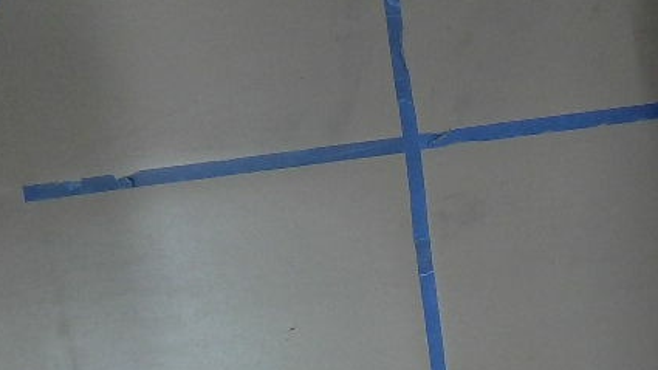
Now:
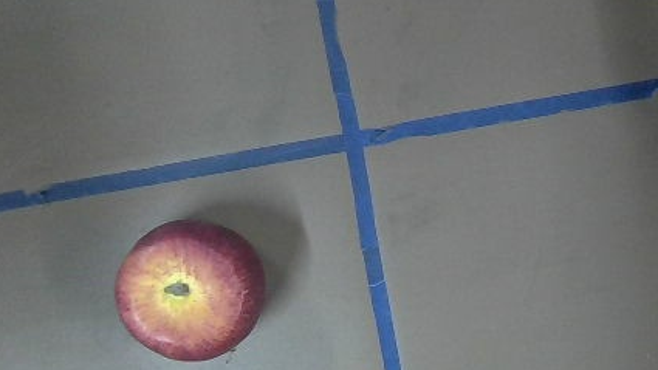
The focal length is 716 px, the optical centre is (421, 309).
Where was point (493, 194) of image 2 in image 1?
[535, 196]
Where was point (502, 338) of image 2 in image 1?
[537, 329]
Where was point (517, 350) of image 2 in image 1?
[551, 341]
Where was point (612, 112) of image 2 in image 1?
[646, 127]
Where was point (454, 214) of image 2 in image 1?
[499, 213]
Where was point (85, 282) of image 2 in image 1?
[163, 261]
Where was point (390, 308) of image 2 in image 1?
[437, 297]
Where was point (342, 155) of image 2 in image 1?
[401, 156]
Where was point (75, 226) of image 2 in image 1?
[157, 210]
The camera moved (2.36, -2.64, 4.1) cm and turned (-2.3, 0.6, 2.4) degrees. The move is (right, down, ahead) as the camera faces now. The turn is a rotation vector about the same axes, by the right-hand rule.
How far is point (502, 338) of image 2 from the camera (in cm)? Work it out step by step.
Same point in image 1: (537, 329)
Lens distortion: small
Without the rotation = (537, 329) rotated by (2.3, -0.6, -2.4) degrees = (529, 296)
Shift in y = 296 - 338 = -42 px
Pixels from centre = 296 - 309 = -13 px
Depth = (focal length * move down - pixels from centre * move ahead) / shift = (716 * (-2.64) - (-13) * 4.1) / (-42) = (-1890.24 - (-53.3)) / (-42) = -1836.94 / (-42) = 43.7 cm
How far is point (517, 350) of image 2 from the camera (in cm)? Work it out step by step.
Same point in image 1: (551, 341)
Lens distortion: small
Without the rotation = (551, 341) rotated by (2.3, -0.6, -2.4) degrees = (544, 307)
Shift in y = 307 - 350 = -43 px
Pixels from centre = 307 - 309 = -2 px
Depth = (focal length * move down - pixels from centre * move ahead) / shift = (716 * (-2.64) - (-2) * 4.1) / (-43) = (-1890.24 - (-8.2)) / (-43) = -1882.04 / (-43) = 43.8 cm
